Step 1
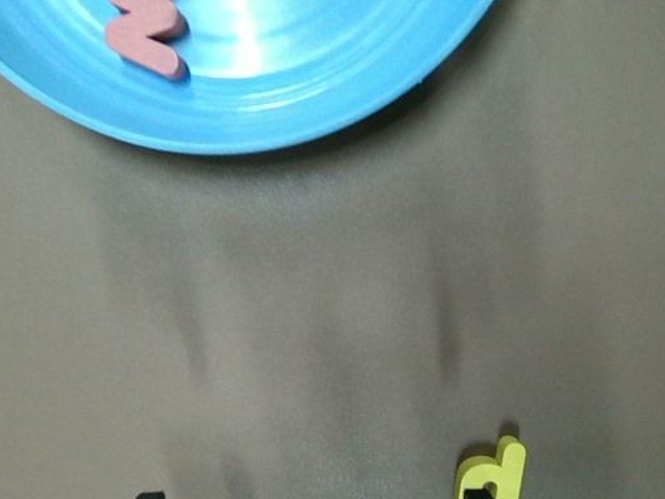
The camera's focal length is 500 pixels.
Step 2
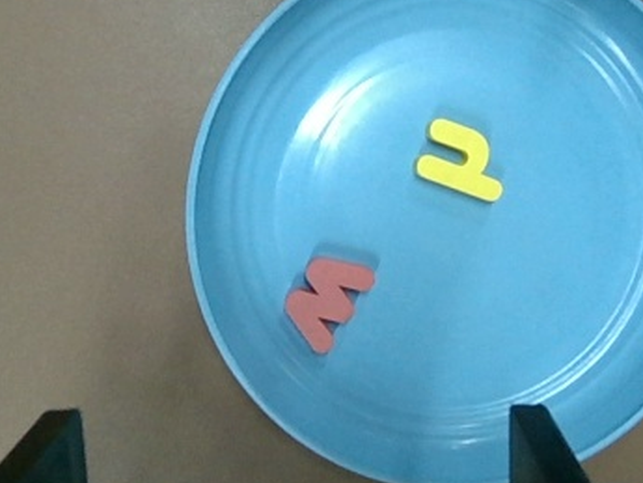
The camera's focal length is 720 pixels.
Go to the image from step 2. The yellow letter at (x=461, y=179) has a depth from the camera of 26.7 cm.
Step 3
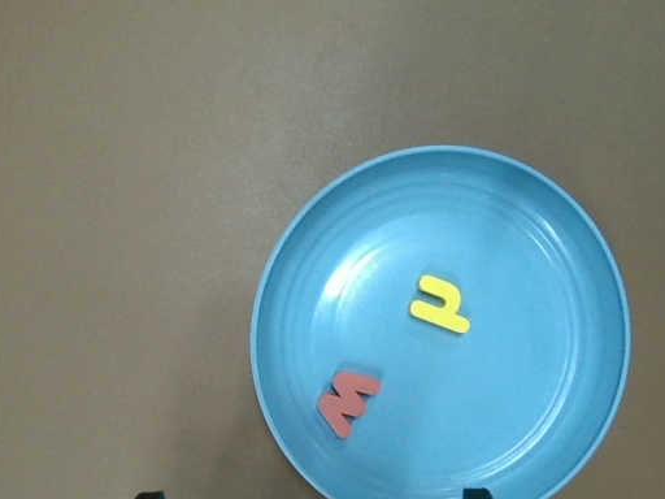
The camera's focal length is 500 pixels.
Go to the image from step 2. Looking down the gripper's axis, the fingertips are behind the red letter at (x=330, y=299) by 10.1 cm.
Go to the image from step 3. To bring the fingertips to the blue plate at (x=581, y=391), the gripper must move 13.8 cm to the right, 0.4 cm up and 10.9 cm forward.
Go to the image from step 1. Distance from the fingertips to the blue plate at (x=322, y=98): 12.8 cm.
